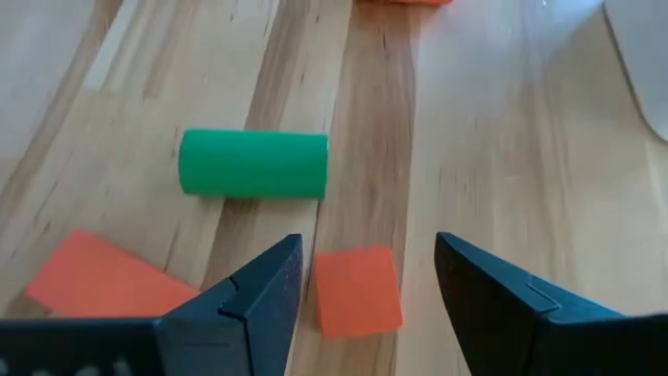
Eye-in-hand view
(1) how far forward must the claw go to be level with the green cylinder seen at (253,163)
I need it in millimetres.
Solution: 42 mm
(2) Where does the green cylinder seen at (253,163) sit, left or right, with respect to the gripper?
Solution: left
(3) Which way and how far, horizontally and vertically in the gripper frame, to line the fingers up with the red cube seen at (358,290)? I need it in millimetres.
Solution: 3 mm to the left, 26 mm down
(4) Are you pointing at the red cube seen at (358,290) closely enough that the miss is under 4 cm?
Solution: yes
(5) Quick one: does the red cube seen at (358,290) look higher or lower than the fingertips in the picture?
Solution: lower
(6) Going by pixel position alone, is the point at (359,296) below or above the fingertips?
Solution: below
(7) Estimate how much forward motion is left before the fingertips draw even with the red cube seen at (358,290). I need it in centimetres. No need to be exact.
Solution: 1 cm
